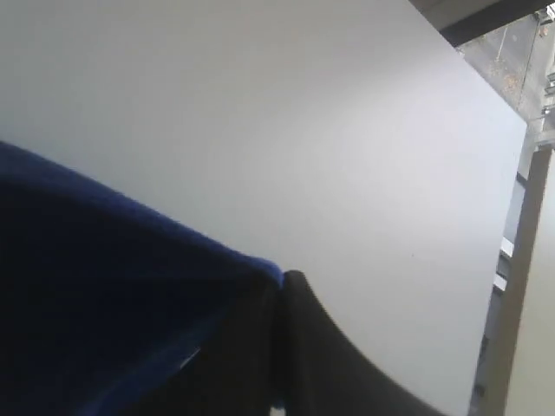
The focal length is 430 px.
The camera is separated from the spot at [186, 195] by 287 millimeters.
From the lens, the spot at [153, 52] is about 290 millimeters away.
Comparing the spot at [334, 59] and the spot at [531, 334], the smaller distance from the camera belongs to the spot at [334, 59].
